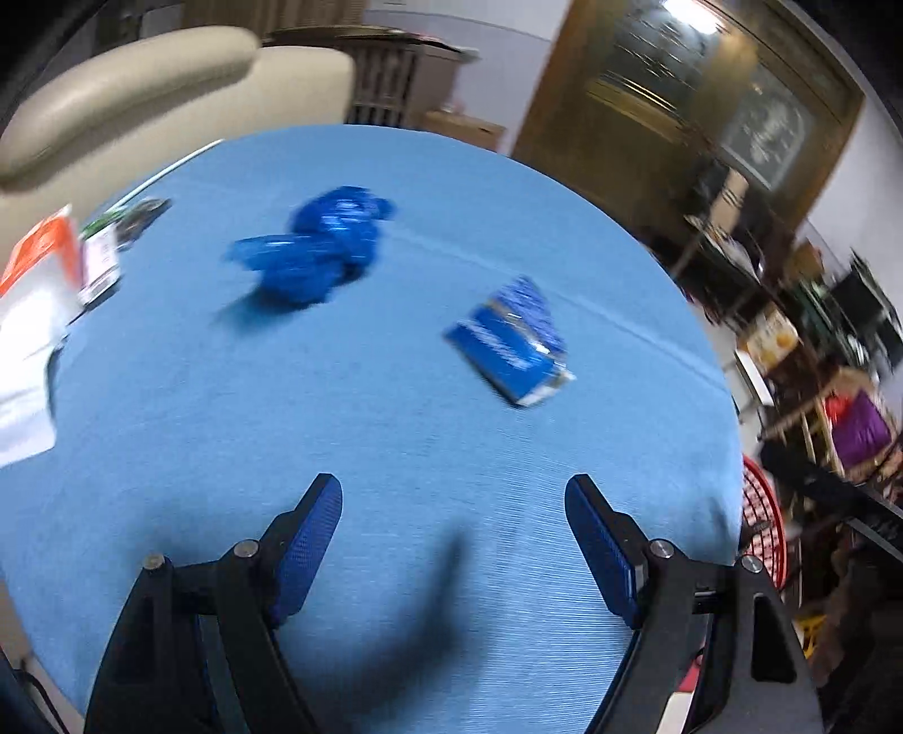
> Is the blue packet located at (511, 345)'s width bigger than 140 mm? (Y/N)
N
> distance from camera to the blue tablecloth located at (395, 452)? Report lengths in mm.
172 mm
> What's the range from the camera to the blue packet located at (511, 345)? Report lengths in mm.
210 mm
